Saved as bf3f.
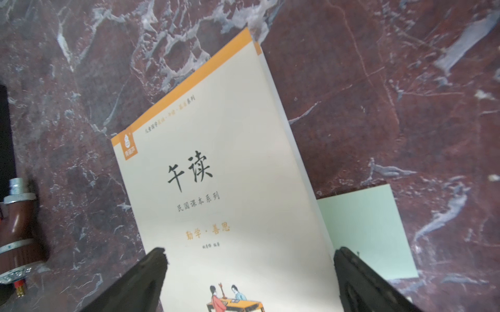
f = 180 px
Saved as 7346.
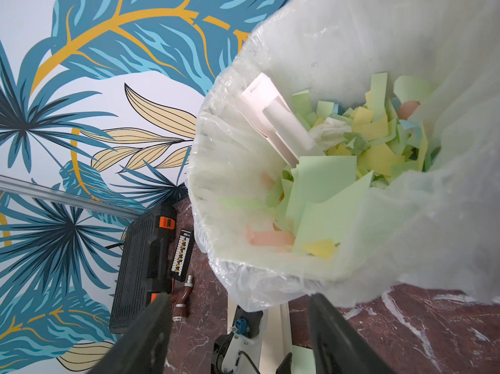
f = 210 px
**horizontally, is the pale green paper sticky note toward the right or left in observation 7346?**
right

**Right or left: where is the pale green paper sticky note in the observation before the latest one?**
right

